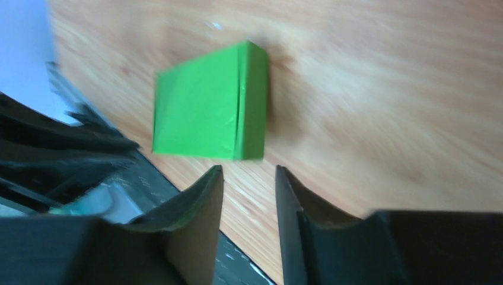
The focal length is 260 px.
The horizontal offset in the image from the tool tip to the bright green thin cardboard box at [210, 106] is 1in left.
